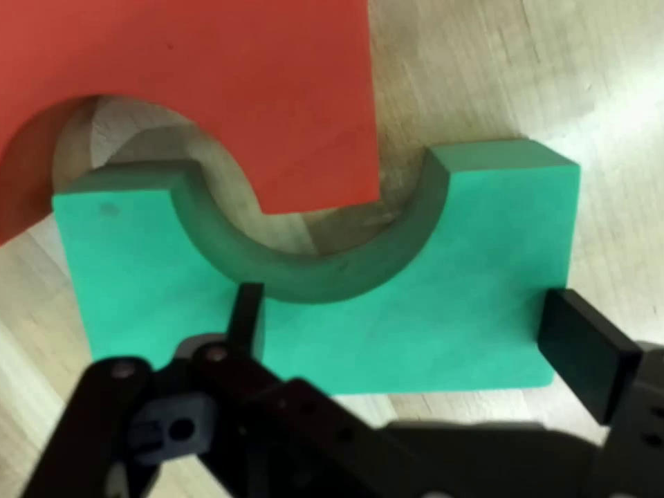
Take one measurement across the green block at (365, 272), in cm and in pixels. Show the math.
Real size ≈ 15.1 cm
Edge pixels: (75, 290), (568, 261)
Apparent size = sqrt((568 - 75)^2 + (290 - 261)^2) = 494 px
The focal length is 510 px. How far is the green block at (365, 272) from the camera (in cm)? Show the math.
Distance from the camera = focal length * real size / apparent size = 510 * 15.1 / 494 = 15.6 cm
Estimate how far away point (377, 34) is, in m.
0.162
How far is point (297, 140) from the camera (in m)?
0.139
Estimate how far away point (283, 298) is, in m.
0.160
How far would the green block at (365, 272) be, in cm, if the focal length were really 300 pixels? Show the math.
Distance from the camera = focal length * real size / apparent size = 300 * 15.1 / 494 = 9.2 cm
